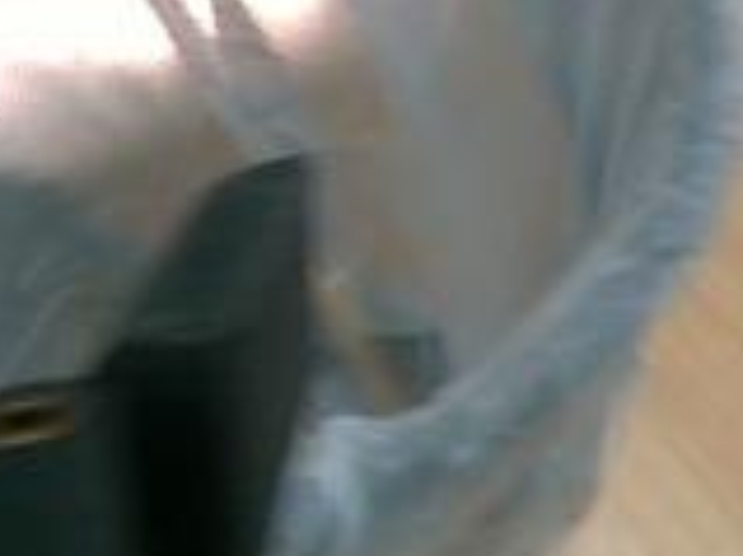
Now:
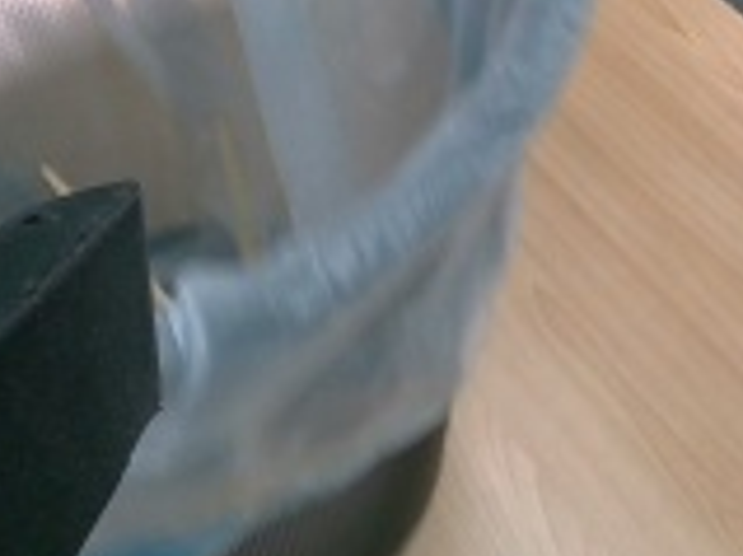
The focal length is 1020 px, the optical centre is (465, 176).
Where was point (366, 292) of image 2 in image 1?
[524, 438]
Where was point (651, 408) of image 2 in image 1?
out of view
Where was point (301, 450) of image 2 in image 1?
out of view
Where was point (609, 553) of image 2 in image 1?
out of view
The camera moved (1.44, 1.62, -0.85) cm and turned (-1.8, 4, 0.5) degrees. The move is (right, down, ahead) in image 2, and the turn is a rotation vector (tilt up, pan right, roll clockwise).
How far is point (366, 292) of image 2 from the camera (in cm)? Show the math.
In image 1: (524, 438)
Lens distortion: small
Without the rotation = (524, 438) rotated by (1.8, -4, -0.5) degrees = (455, 403)
Shift in y = 403 − 292 = 111 px
Pixels from centre = 403 − 176 = 227 px
Depth = (focal length × move down − pixels from centre × move ahead) / shift = (1020 × 1.62 − 227 × (-0.85)) / 111 = (1652.4 − (-192.95)) / 111 = 1845.35 / 111 = 16.6 cm
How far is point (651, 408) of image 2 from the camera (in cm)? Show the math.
In image 1: out of view, so can't triangulate
Depth ≈ 43.8 cm
